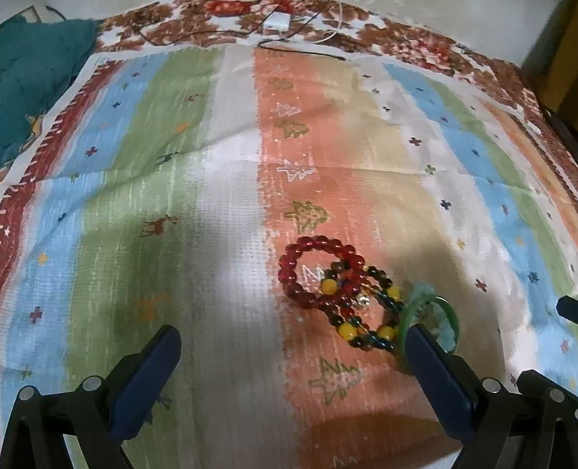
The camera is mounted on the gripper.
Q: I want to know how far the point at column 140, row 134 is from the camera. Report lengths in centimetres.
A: 30.8 centimetres
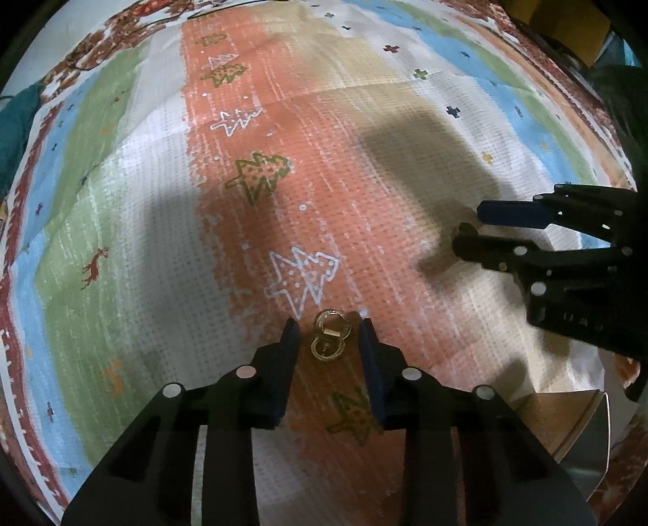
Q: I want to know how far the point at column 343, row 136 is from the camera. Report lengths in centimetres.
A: 15.7 centimetres
